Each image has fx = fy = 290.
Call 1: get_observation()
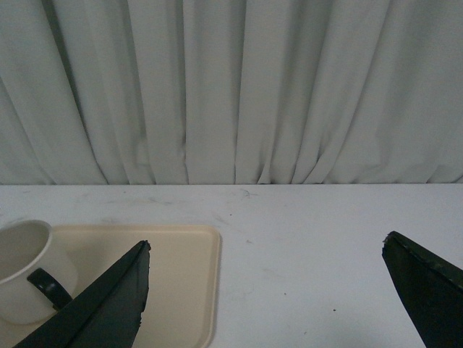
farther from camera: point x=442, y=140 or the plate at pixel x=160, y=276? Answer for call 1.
Point x=442, y=140 is the farther one.

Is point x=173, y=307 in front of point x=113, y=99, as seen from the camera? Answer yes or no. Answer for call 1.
Yes.

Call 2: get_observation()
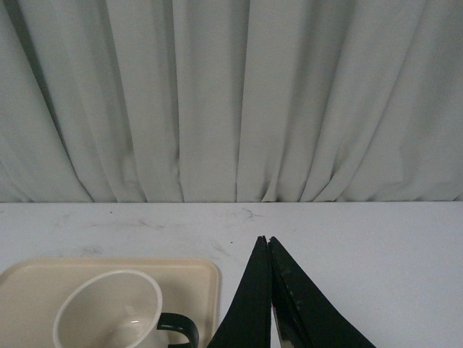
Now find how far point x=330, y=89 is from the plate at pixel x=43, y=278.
My estimate is 490 millimetres.

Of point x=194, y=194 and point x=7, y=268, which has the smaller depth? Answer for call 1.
Pretty sure it's point x=7, y=268.

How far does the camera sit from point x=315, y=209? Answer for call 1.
Maybe 557 millimetres.

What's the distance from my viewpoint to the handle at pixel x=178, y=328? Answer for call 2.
Its depth is about 267 millimetres.

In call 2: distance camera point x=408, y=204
Somewhere near 552 millimetres.

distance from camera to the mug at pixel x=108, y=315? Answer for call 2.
Somewhere near 326 millimetres.

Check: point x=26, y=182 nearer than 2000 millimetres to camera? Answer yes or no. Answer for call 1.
Yes.

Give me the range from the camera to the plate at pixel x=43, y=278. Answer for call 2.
407 millimetres or so.

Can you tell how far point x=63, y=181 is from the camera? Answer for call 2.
Somewhere near 522 millimetres.

